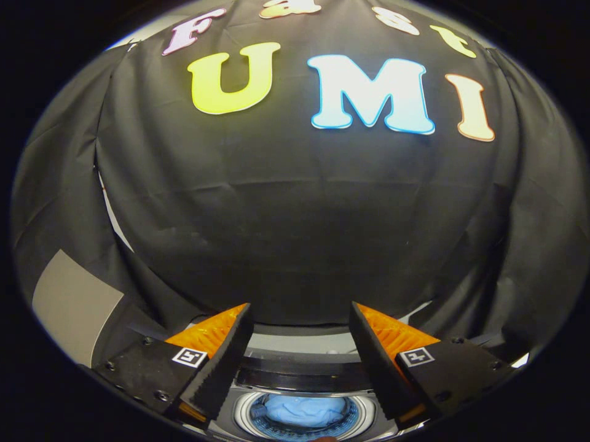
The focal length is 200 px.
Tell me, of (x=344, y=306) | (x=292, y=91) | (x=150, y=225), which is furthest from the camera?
(x=344, y=306)

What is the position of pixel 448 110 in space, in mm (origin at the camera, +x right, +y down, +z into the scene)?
(457, -401, 381)

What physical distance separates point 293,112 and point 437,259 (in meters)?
0.814

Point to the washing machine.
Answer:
[300, 375]

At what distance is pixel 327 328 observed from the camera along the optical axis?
3.054 ft

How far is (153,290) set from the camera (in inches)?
30.14

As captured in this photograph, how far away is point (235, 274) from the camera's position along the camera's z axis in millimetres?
806

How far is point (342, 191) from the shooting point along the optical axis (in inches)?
23.48

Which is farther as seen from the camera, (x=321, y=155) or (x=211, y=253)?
(x=211, y=253)

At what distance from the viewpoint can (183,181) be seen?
634 mm

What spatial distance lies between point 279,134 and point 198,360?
612 mm

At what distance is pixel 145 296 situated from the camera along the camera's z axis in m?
0.723

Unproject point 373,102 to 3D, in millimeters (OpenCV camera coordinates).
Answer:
(211, -386, 438)

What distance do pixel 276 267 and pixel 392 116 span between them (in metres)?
0.725

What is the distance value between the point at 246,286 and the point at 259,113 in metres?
0.777

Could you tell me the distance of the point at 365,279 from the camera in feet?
2.438

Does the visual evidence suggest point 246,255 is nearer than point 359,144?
No

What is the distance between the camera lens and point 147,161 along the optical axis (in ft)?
1.889
